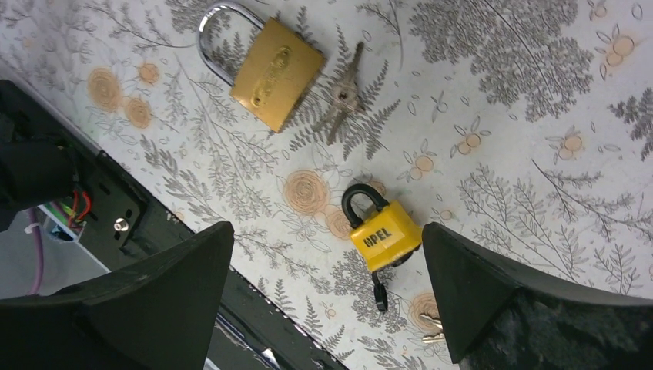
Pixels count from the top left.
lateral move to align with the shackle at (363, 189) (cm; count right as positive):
2.6
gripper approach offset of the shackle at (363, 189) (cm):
7.9
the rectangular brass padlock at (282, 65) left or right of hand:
left
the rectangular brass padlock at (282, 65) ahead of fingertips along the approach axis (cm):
13.8
